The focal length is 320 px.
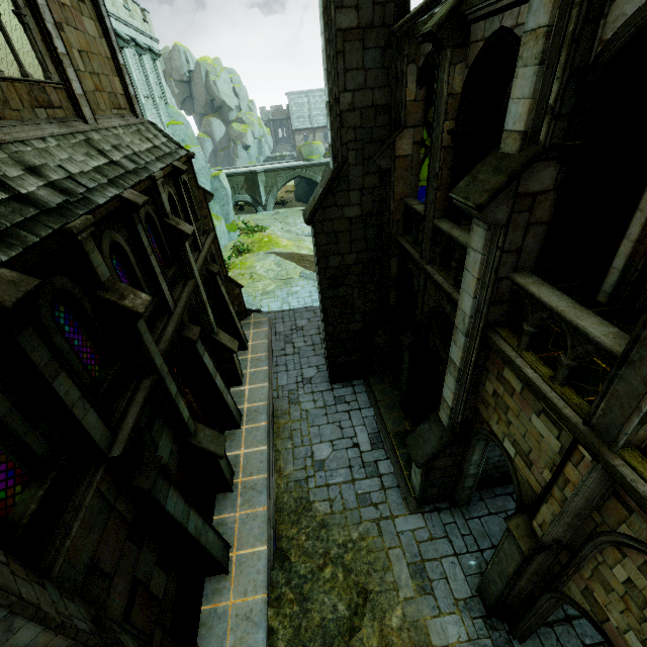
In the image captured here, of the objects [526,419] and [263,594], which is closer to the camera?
[526,419]

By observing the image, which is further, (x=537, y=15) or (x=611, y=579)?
(x=611, y=579)

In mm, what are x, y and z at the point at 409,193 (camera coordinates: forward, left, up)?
(10445, -2791, 4194)

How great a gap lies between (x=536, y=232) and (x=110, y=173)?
955 centimetres

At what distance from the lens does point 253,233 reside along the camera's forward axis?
30000 mm

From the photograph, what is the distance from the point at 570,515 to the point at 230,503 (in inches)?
365

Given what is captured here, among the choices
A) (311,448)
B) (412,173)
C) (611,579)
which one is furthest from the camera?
(311,448)

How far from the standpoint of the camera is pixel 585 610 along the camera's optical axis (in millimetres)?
5184

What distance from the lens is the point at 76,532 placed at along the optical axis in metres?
4.91

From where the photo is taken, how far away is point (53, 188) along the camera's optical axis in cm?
616

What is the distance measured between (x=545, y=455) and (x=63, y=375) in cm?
807

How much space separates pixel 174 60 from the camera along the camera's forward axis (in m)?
58.0

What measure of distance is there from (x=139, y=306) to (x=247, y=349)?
1040 centimetres

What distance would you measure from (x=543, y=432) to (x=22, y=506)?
7.91 m

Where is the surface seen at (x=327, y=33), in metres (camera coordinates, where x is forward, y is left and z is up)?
(8.20, -0.09, 7.34)

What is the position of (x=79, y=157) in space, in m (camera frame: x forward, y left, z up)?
(7.56, 5.70, 3.89)

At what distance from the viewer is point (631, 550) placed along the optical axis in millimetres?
4238

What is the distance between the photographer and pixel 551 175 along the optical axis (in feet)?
16.0

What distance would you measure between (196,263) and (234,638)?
460 inches

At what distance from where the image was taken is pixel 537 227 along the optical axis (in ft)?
17.5

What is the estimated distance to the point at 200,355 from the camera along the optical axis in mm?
10719

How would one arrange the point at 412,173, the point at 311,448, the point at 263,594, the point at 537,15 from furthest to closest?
the point at 311,448
the point at 412,173
the point at 263,594
the point at 537,15
